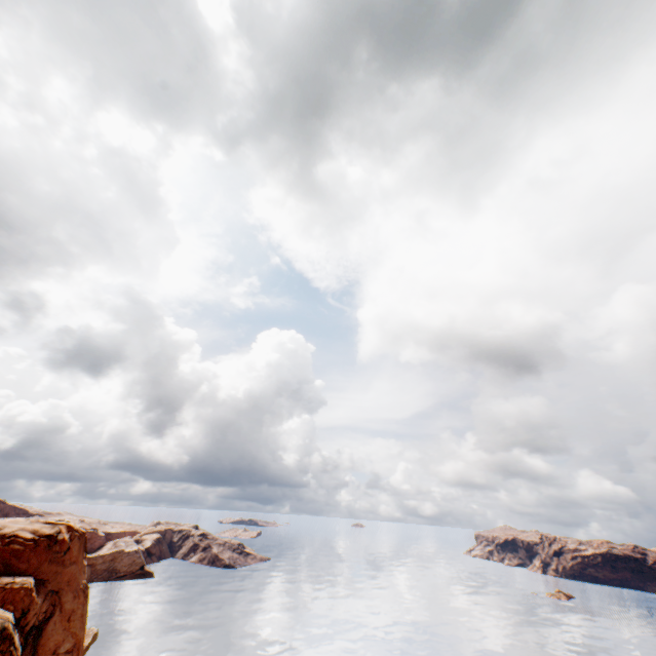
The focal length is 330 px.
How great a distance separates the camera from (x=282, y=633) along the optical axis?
64.6 meters

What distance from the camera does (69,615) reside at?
37443 mm

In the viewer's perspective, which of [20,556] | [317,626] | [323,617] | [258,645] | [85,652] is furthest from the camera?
[323,617]

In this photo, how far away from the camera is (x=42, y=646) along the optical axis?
33693 millimetres

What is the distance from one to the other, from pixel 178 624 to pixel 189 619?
3.42 metres

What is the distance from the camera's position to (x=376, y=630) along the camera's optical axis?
227ft

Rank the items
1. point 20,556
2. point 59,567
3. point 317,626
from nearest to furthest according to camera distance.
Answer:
1. point 20,556
2. point 59,567
3. point 317,626

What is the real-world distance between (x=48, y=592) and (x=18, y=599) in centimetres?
452

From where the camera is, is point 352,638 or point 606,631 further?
point 606,631

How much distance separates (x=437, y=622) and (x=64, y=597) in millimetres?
77564

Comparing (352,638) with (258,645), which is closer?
(258,645)

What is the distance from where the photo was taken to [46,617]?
35.0 m

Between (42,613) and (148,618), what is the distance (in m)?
46.4

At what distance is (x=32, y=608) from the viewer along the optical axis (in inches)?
1261

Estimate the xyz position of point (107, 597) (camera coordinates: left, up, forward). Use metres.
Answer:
(52.34, -63.67, 77.96)

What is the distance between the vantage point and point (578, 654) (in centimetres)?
6445

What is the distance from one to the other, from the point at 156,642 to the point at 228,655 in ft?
45.3

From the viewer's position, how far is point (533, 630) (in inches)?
2968

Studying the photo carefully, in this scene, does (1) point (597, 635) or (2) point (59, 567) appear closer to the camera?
(2) point (59, 567)

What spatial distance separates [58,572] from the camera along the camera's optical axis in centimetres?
3721

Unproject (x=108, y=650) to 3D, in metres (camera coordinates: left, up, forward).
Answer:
(35.87, -52.39, 53.70)

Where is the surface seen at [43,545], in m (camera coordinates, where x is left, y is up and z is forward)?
(31.41, -23.88, 36.29)

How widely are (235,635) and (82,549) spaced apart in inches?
1496
